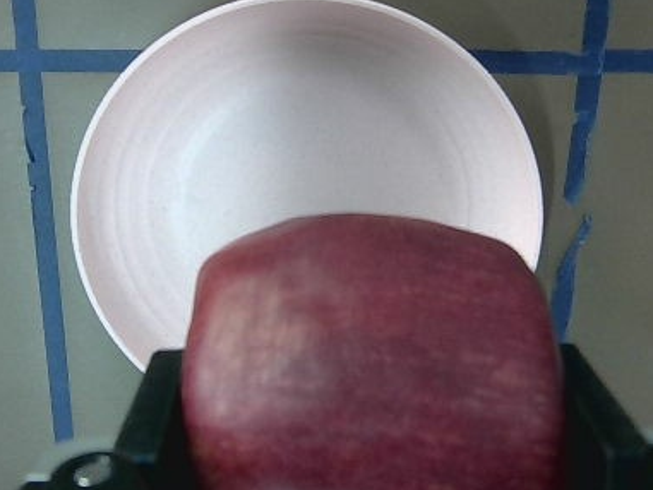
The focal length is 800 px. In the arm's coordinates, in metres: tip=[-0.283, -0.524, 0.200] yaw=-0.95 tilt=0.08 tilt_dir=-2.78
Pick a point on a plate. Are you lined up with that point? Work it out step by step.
Plate: pixel (285, 105)
Going straight down, the gripper lands at: (362, 387)
Gap right in the picture ≈ -0.027 m
Gap up in the picture ≈ 0.022 m
Picture right, in the arm's axes = (cos(yaw), sin(yaw)) = (cos(-0.95), sin(-0.95)) = (0.582, -0.813)
Picture up, in the arm's axes = (-sin(yaw), cos(yaw)) = (0.813, 0.582)
Move = gap right × picture right + gap up × picture up = -0.027 × (0.582, -0.813) + 0.022 × (0.813, 0.582) = (0.002, 0.035) m
Target = tip + move = (-0.283, -0.524) + (0.002, 0.035) = (-0.281, -0.489) m
Distance to move = √(0.002² + 0.035²) = 0.035 m
Lined up (within 0.02 m)? 0.035 ≥ 0.02, so no
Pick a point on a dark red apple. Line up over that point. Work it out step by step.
Dark red apple: pixel (372, 374)
Going straight down, the gripper lands at: (362, 387)
Gap right in the picture ≈ 0.001 m
Gap up in the picture ≈ 0.020 m
Picture right, in the arm's axes = (cos(yaw), sin(yaw)) = (cos(-0.95), sin(-0.95)) = (0.582, -0.813)
Picture up, in the arm's axes = (-sin(yaw), cos(yaw)) = (0.813, 0.582)
Move = gap right × picture right + gap up × picture up = 0.001 × (0.582, -0.813) + 0.020 × (0.813, 0.582) = (0.017, 0.011) m
Target = tip + move = (-0.283, -0.524) + (0.017, 0.011) = (-0.266, -0.513) m
Distance to move = √(0.017² + 0.011²) = 0.02025 m
Lined up before the move (within 0.02 m)? 0.02025 ≥ 0.02, so no
